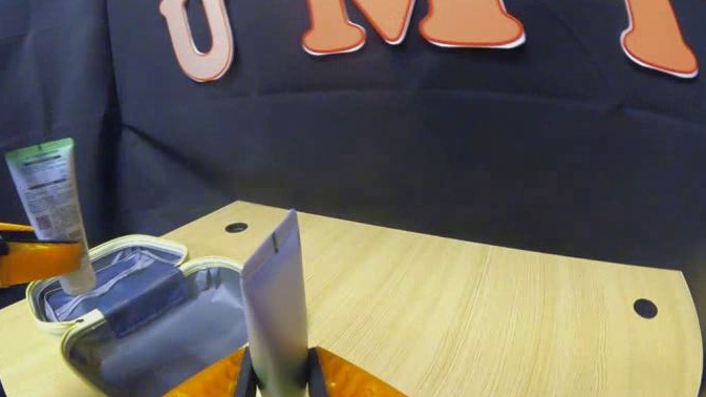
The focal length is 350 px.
[request] Between the point at [539, 117] and the point at [231, 380], which is at greater depth?
[reply] point at [539, 117]
[request] Guess how far the point at [548, 281] is from the lens. In cm, please. Just the number.
[reply] 45.6
[request] Between the point at [230, 339] and the point at [513, 275], which is further from where the shot was taken?
[reply] point at [513, 275]
[request] whether the point at [268, 136] is farther from the viewer than the point at [238, 311]
(yes/no)
[reply] yes
